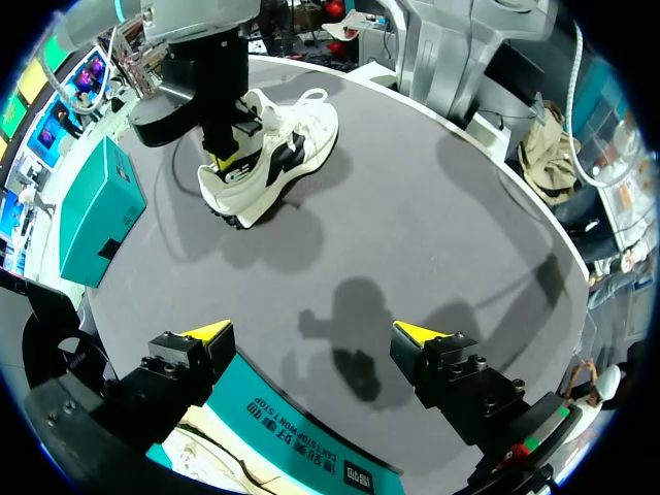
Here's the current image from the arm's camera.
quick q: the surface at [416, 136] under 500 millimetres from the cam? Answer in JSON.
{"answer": true}
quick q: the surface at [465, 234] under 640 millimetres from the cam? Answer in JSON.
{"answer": true}
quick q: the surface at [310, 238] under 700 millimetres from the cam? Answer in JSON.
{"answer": true}
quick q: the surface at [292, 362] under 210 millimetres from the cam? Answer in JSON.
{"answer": false}
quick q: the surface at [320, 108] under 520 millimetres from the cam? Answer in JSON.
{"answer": true}
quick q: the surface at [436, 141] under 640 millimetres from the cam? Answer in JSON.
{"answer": true}
